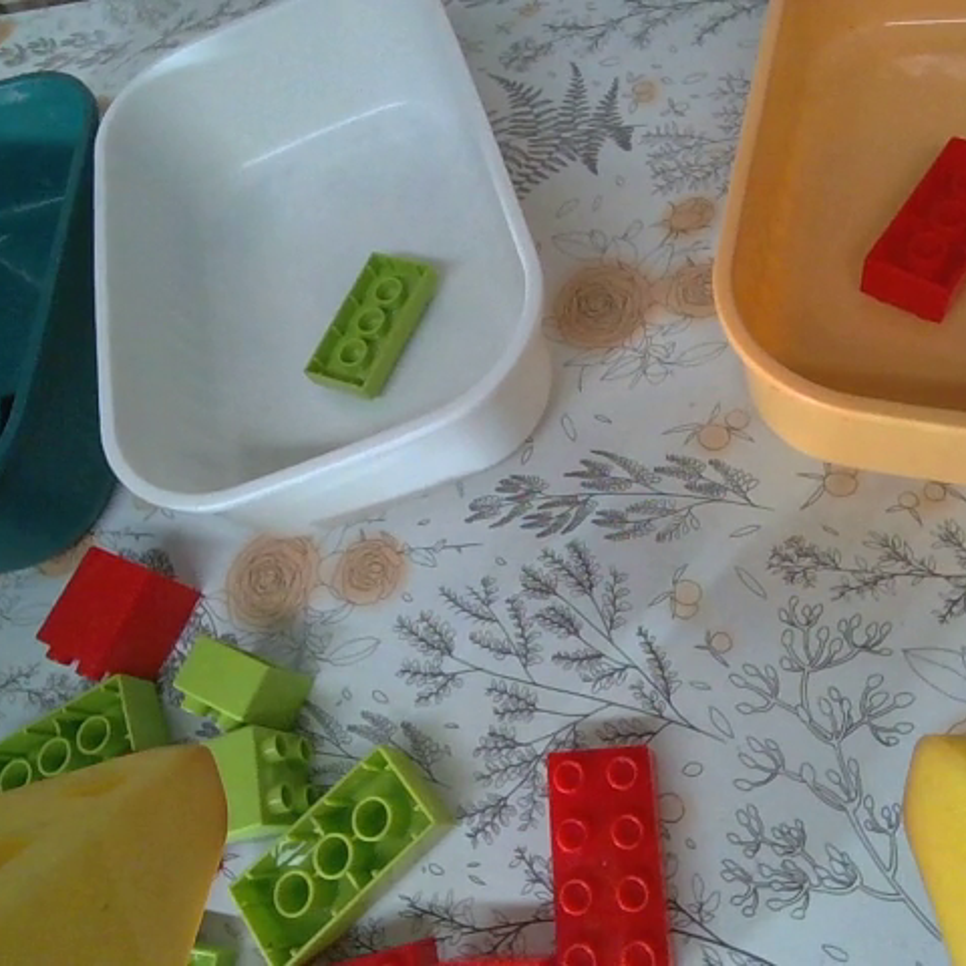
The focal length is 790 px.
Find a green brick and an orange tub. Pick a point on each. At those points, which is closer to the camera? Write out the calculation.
Green brick: pixel (300, 896), depth ≈ 24.4 cm
Orange tub: pixel (868, 81), depth ≈ 33.7 cm
Comparison: 24.4 < 33.7
Closer to the camera: green brick
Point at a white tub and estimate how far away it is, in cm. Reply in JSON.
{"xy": [310, 139], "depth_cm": 39.9}
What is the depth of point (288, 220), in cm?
38.3
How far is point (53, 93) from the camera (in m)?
0.372
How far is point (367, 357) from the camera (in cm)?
32.2
